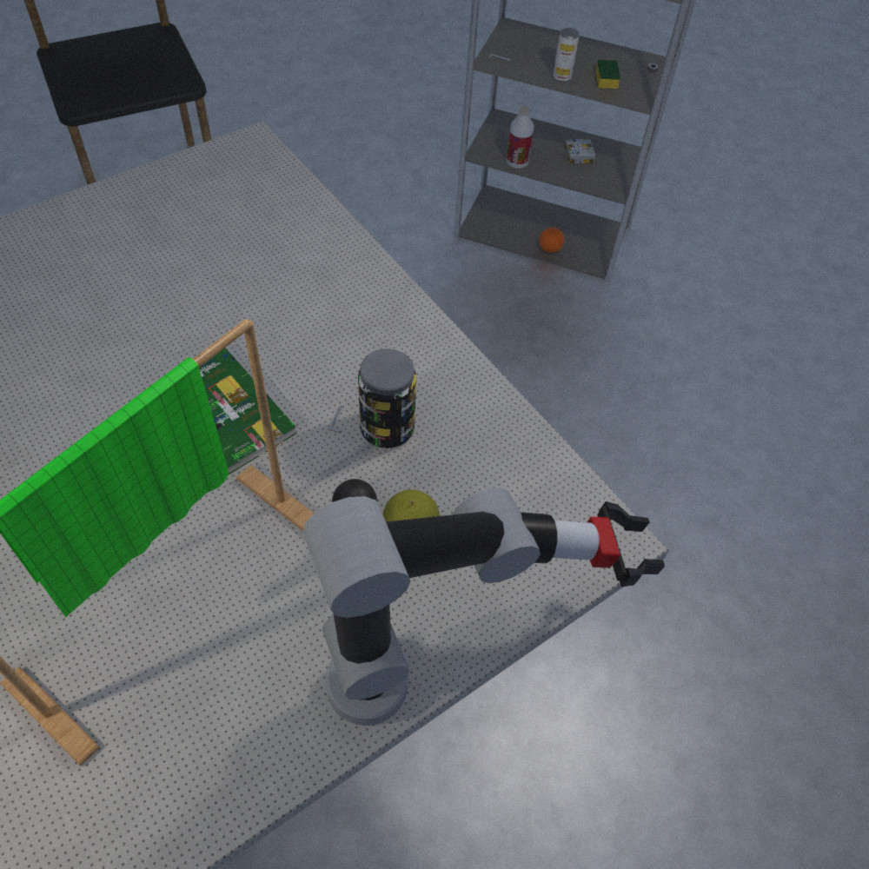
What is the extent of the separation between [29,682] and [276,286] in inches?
30.49

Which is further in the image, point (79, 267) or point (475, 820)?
point (475, 820)

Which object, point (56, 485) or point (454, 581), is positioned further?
point (454, 581)

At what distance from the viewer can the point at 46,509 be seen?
88.8 cm

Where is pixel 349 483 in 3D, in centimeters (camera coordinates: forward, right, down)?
(127.9, -12.3, 7.1)

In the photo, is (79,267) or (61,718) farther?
(79,267)

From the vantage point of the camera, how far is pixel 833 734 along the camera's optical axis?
2079 millimetres

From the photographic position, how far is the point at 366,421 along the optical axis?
1351 millimetres

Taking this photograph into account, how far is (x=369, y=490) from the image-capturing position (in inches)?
50.39

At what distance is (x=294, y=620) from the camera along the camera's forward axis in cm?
122.1

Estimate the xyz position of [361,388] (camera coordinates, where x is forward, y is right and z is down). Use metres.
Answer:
(1.297, -0.106, -0.068)

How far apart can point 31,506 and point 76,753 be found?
399mm

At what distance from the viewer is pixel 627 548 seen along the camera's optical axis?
130.8 cm

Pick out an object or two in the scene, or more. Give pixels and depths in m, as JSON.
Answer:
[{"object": "jar", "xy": [387, 398], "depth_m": 1.286}]

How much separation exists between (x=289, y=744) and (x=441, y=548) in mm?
380

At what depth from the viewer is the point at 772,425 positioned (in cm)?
260.3

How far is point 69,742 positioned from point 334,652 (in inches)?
14.32

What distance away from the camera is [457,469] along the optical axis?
4.516 ft
